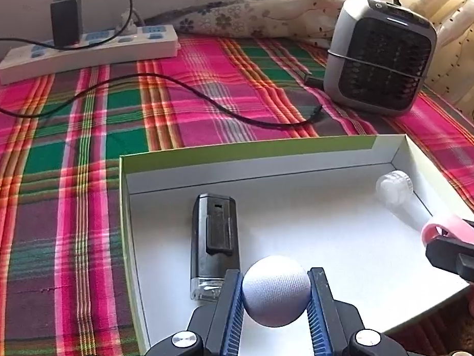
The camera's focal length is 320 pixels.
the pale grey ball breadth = 0.026 meters
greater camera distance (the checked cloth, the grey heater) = the grey heater
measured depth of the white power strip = 0.319 meters
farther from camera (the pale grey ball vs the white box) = the white box
